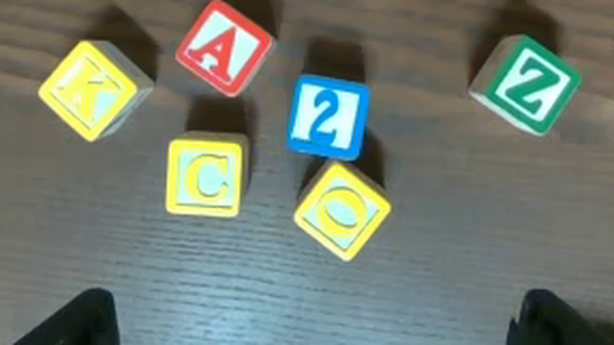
> A box must be placed so both the yellow-faced cube at pixel x=343, y=208 and the green-edged cube at pixel x=525, y=84 are to its left in the image. Which one should it sit just beside, the yellow-faced cube at pixel x=343, y=208 or the green-edged cube at pixel x=525, y=84?
the green-edged cube
> Is pulling the yellow-faced cube at pixel x=343, y=208 to the right in the photo a way to move it away from the green-edged cube at pixel x=525, y=84?
no
